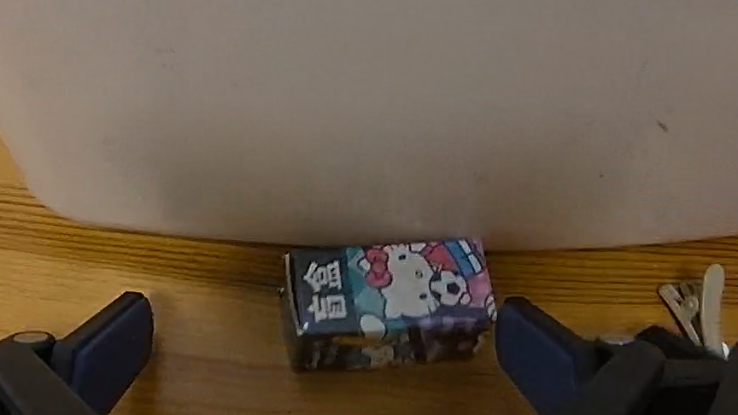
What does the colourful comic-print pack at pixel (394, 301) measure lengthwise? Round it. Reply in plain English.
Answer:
I make the colourful comic-print pack at pixel (394, 301) about 5 cm.
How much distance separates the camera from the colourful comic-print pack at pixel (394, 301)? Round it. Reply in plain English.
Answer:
About 15 cm from the camera.
